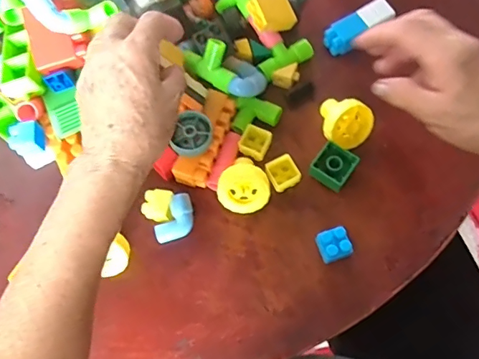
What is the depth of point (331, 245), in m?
0.379
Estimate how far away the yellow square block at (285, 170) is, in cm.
41.5
